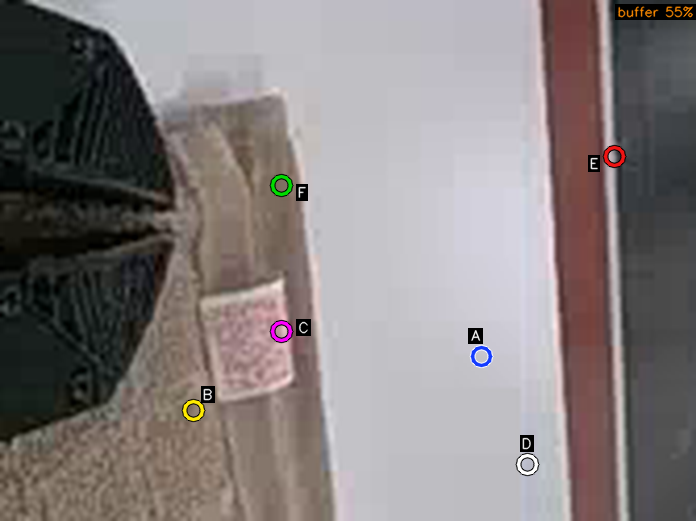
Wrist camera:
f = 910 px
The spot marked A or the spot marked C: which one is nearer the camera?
The spot marked C

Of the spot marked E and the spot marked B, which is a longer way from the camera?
The spot marked E

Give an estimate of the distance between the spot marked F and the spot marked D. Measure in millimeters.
Around 239 mm

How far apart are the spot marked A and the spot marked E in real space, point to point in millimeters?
Around 2766 mm

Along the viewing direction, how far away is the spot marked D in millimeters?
Around 418 mm

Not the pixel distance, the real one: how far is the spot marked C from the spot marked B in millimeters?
Around 29 mm

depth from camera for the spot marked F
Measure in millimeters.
Around 234 mm

